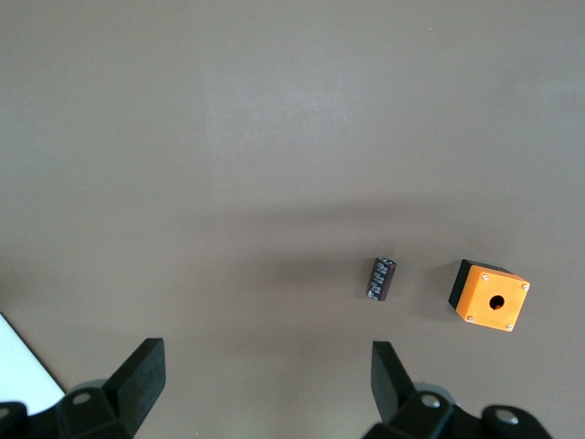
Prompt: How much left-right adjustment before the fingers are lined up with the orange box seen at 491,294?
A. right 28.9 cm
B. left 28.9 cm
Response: A. right 28.9 cm

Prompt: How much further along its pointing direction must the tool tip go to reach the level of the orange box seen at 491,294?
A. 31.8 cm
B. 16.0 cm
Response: A. 31.8 cm

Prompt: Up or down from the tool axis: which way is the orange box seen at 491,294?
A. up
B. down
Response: B. down

